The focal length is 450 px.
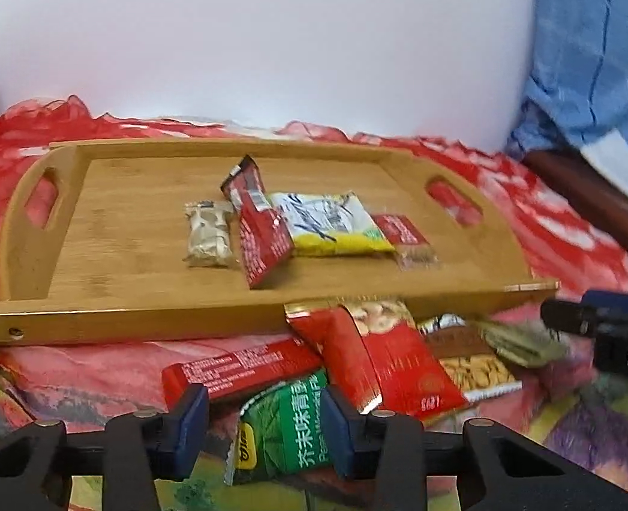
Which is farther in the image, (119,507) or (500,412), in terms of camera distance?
(500,412)

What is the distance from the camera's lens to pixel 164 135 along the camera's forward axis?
19.31 inches

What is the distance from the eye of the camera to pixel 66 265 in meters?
0.243

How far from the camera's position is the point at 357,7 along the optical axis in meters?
0.629

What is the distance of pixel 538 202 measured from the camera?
1.862 feet

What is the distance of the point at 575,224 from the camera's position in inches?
20.52

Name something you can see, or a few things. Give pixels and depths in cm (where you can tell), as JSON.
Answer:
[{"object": "red peanut bag", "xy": [381, 361], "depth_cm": 17.4}, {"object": "wooden tray", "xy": [126, 292]}, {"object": "green snack packet", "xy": [284, 431], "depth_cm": 17.3}, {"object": "long red bar", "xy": [237, 374], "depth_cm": 19.2}]

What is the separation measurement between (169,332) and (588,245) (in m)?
0.481

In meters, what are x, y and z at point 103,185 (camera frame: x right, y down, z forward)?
(-0.172, -0.060, 0.337)

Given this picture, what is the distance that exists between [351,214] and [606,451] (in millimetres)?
236

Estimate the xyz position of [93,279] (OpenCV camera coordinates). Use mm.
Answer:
(-127, 13, 237)

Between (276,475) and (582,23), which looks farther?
(582,23)

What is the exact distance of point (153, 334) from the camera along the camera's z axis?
0.689 ft

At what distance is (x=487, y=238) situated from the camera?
1.106 feet

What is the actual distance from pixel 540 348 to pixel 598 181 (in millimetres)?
543

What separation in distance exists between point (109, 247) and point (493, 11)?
2.458ft

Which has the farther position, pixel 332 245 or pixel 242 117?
pixel 242 117

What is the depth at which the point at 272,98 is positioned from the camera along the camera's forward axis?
2.232 feet
